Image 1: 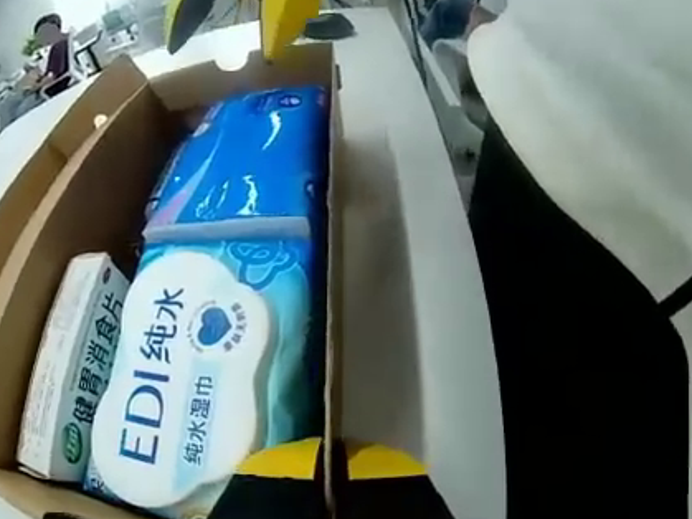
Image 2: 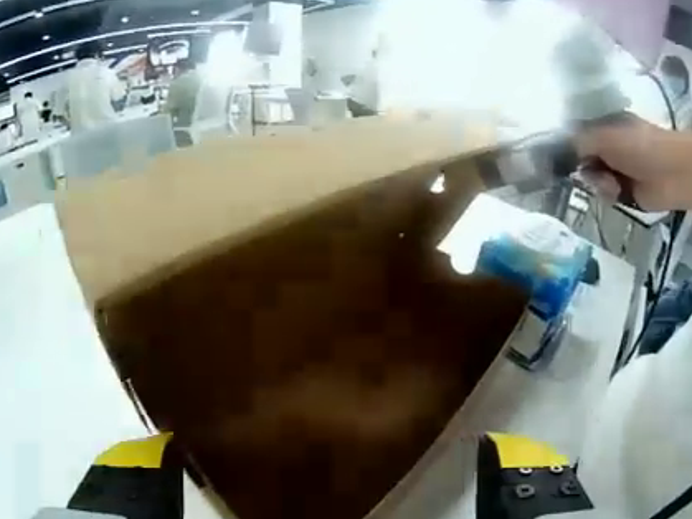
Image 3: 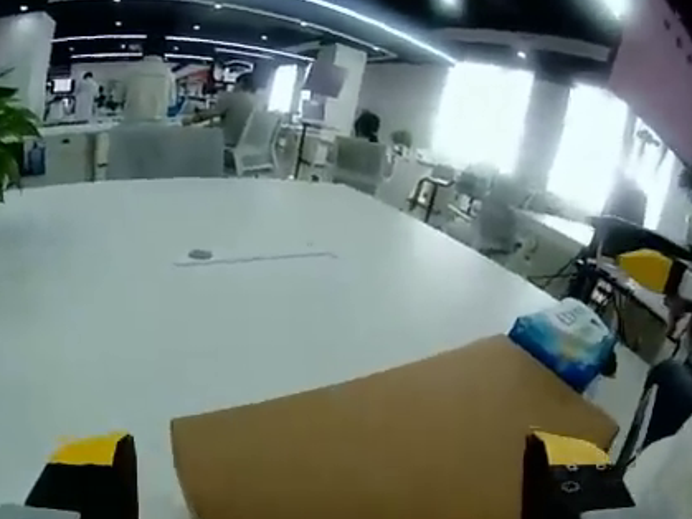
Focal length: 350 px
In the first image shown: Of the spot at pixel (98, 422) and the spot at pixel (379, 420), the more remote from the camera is the spot at pixel (379, 420).
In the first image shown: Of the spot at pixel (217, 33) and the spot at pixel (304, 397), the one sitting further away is the spot at pixel (217, 33).
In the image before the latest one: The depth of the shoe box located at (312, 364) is 31.1 cm.
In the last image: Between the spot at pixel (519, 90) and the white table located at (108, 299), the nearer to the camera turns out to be the white table located at (108, 299).
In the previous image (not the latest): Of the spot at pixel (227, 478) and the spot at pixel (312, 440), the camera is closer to the spot at pixel (227, 478).
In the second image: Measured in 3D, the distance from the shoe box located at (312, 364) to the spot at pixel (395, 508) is 15.1 cm.
